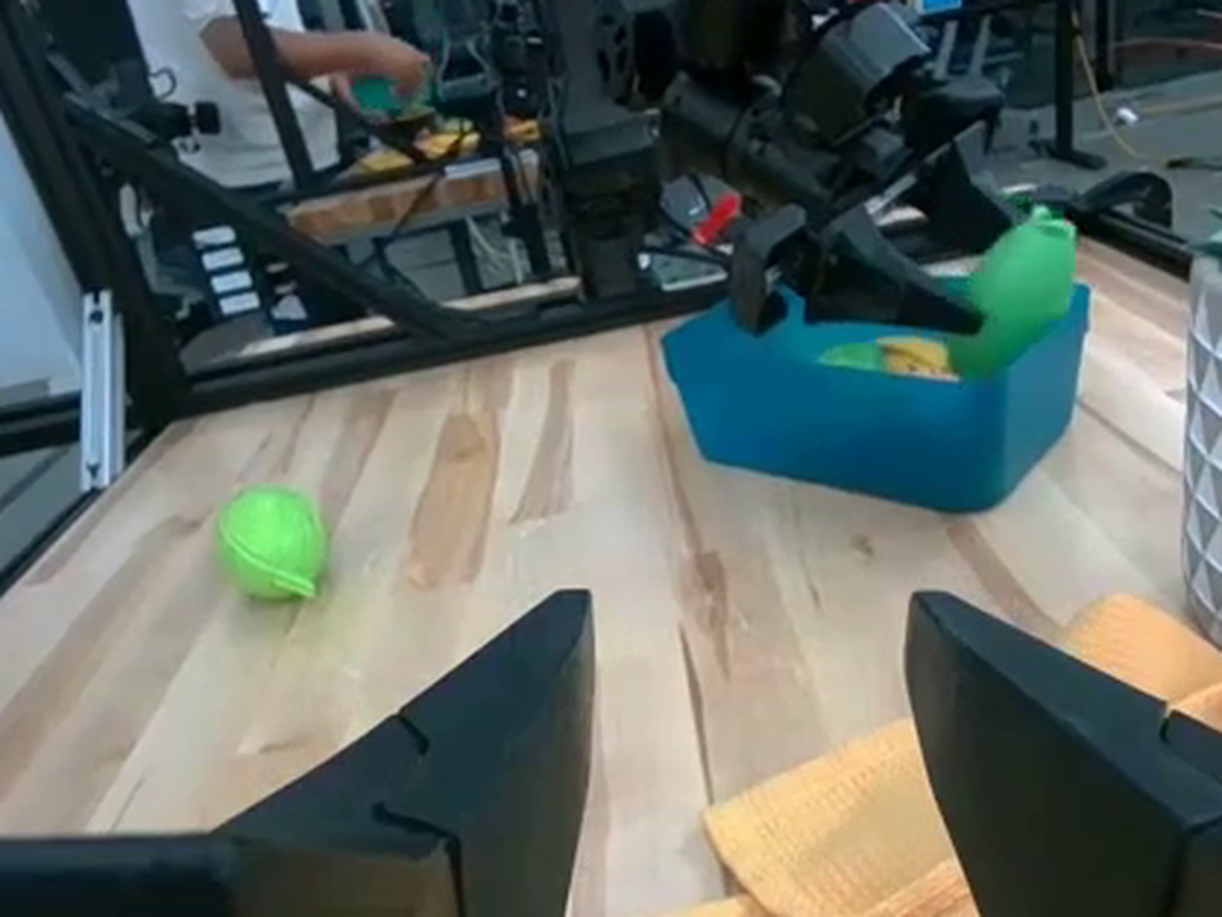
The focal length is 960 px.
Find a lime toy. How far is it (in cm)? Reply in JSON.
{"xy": [273, 543], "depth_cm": 45.3}
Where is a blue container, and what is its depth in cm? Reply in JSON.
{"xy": [918, 440], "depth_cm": 41.0}
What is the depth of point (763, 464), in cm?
48.1
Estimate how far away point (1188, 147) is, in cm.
416.1
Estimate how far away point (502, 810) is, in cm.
6.8
